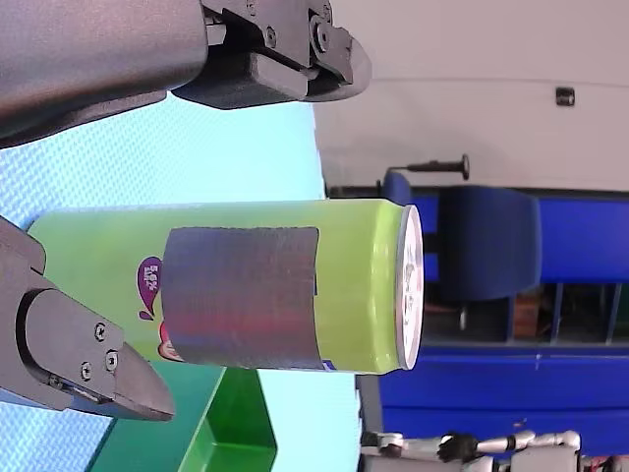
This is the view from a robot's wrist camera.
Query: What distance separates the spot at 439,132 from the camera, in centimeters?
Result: About 243.5cm.
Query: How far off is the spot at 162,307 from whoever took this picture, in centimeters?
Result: About 21.2cm.
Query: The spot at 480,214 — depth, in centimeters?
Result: About 226.5cm.
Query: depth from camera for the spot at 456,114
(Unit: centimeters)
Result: About 238.1cm.
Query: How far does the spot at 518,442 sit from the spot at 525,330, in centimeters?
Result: About 82.7cm.
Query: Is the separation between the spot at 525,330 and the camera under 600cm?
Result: Yep.
